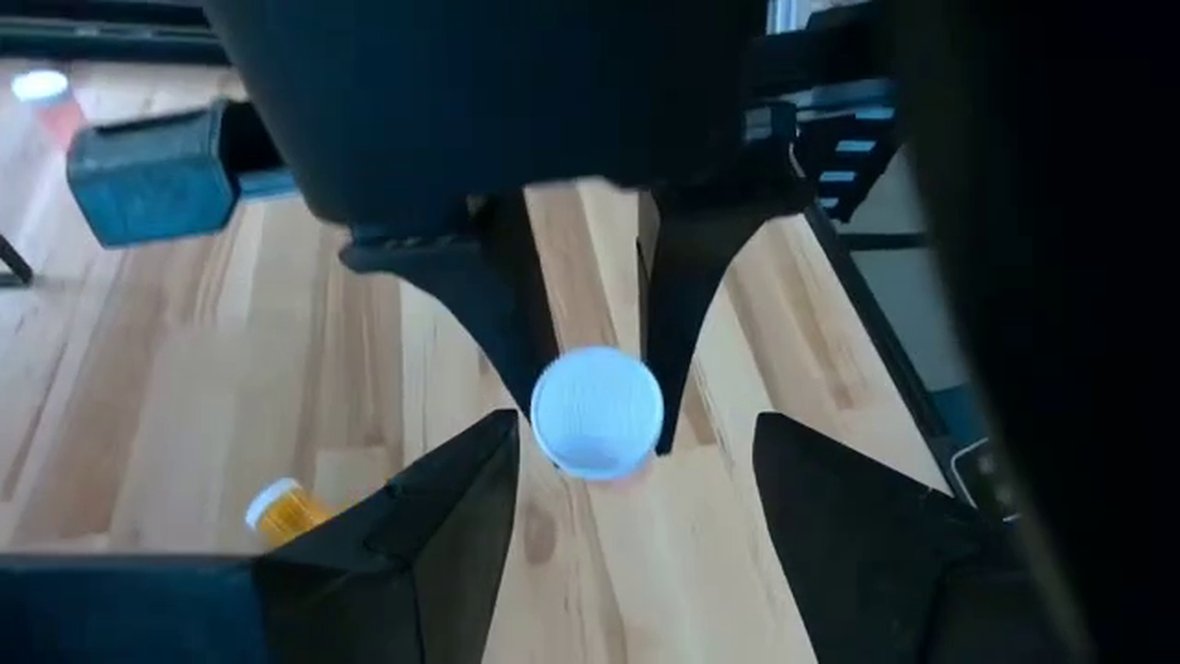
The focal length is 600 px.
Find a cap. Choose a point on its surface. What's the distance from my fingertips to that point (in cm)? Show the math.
Where the fingertips would meet: at (649, 441), depth ≈ 11.0 cm
Cap: at (596, 408), depth ≈ 11.7 cm
Forward = object depth − fingertip depth = 11.7 − 11.0 = 0.7 cm
Right of the fingertips ≈ -1.0 cm
Down from the fingertips ≈ -0.5 cm
Distance = √(forward² + right² + down²) = √(0.7² + (-1.0)² + (-0.5)²) = 1.3 cm
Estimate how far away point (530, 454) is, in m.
0.325
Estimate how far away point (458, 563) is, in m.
0.070
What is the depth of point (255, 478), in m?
0.294
